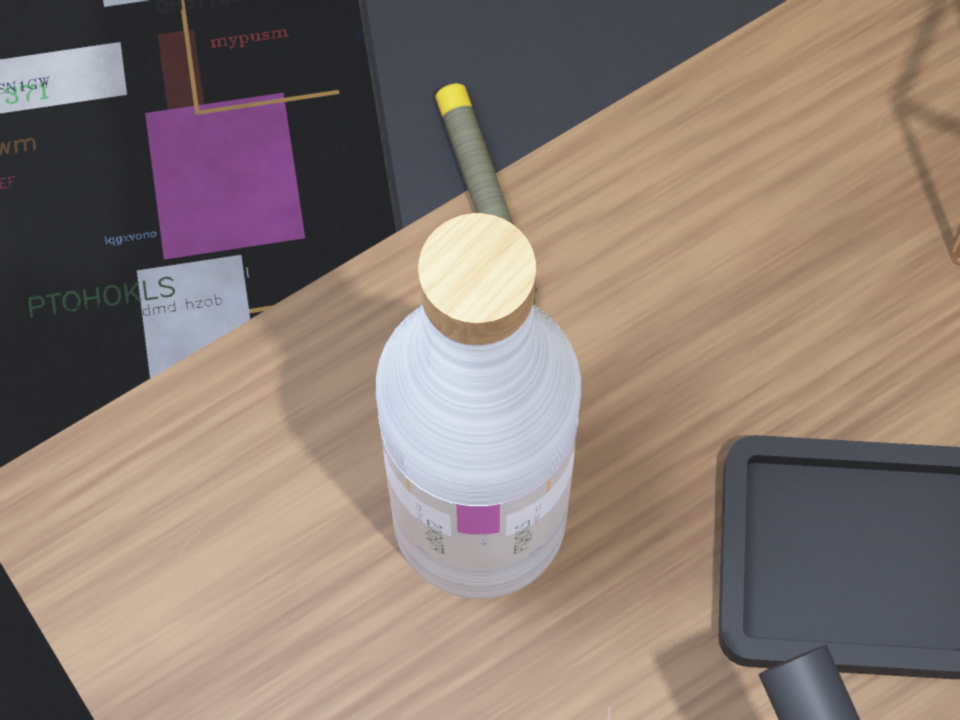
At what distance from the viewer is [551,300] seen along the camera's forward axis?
2.833 feet

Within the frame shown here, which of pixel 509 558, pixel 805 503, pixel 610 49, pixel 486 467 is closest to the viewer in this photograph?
pixel 486 467

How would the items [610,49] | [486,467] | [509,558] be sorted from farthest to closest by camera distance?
[610,49]
[509,558]
[486,467]

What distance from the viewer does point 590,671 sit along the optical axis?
0.819m

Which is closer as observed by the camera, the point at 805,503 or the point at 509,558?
the point at 509,558

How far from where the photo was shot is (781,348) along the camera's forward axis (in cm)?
85.7

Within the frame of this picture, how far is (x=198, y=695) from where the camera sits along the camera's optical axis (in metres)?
0.817

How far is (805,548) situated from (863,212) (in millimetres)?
129

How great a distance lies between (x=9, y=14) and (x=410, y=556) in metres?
1.240

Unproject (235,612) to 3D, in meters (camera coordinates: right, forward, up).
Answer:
(-0.083, 0.826, -0.086)

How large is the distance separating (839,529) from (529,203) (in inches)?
6.37

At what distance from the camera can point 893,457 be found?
0.831m

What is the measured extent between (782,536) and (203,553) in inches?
7.82

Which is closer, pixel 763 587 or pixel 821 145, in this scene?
pixel 763 587

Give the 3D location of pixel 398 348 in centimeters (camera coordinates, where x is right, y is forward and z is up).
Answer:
(-2.3, 69.1, 0.3)

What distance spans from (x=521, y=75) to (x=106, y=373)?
1.012 m

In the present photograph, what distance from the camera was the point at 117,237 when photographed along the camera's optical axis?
1890 millimetres

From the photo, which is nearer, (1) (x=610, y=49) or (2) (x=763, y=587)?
(2) (x=763, y=587)

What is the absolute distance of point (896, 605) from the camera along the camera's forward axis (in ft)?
2.701

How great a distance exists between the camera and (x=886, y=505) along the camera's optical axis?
0.835 m

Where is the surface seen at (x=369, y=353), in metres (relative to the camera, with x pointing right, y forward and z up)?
(-0.039, 0.857, 0.002)

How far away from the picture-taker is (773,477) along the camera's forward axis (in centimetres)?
83.8

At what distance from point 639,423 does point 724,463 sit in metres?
0.033
